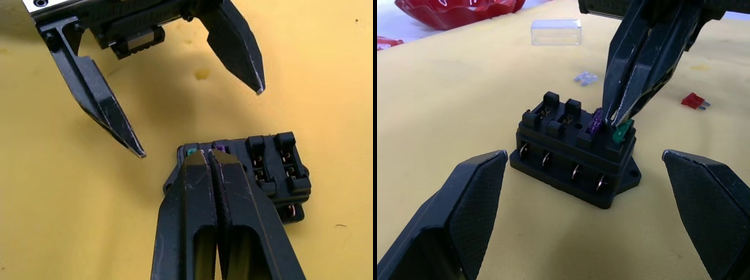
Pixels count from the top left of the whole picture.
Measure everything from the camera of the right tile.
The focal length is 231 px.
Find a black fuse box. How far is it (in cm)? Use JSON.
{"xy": [574, 166], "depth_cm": 12.8}
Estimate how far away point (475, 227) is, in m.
0.067
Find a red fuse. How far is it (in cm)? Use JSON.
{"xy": [694, 101], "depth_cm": 19.7}
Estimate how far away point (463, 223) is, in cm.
6.1
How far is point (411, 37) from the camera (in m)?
0.382
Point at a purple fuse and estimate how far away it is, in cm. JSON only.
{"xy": [596, 122], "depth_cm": 12.4}
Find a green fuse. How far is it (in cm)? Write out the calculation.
Location: (622, 133)
Opposite edges: (615, 143), (625, 122)
Size in the image = √((625 − 615)² + (143 − 122)²) = 23 px
True size ≈ 1.2 cm
Depth = focal length × true size / size in the image = 231 × 1.2 / 23 = 12.1 cm
